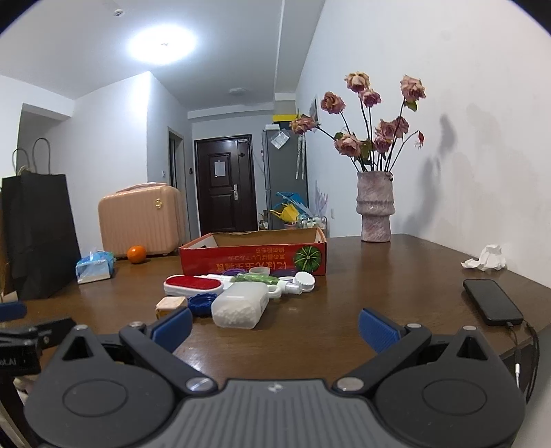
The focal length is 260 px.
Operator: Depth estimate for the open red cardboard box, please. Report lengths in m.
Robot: Around 0.53 meters.
